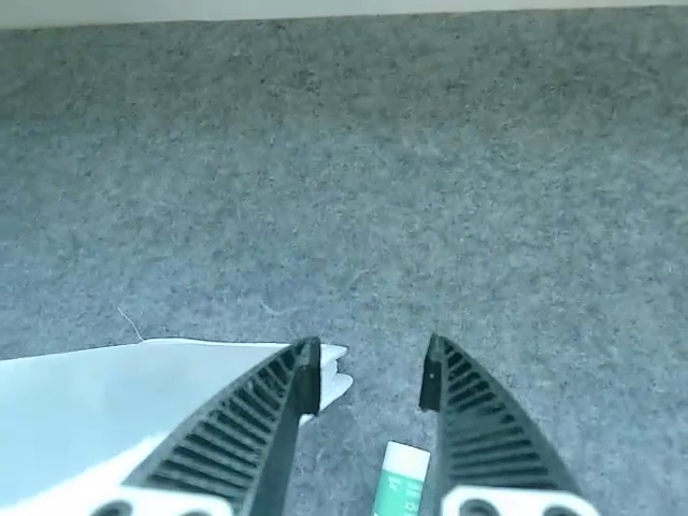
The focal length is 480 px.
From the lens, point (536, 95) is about 30 cm away.
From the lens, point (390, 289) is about 27 cm away.
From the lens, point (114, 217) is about 33 cm away.
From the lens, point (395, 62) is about 33 cm away.
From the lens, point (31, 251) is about 33 cm away.
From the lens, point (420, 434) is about 23 cm away.
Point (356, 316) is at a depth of 26 cm.
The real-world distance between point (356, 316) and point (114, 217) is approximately 19 cm.
